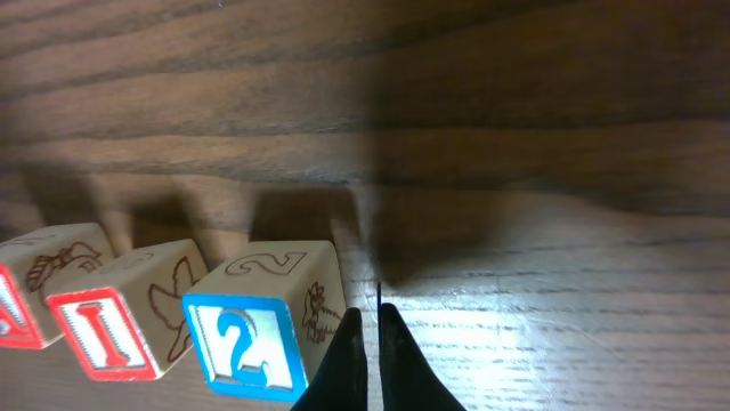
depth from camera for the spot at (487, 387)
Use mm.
108 mm.
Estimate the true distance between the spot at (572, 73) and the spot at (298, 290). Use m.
0.076 m.
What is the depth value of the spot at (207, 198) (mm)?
113 mm.
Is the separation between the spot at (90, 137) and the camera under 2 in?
No.
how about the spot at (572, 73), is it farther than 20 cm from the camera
No.
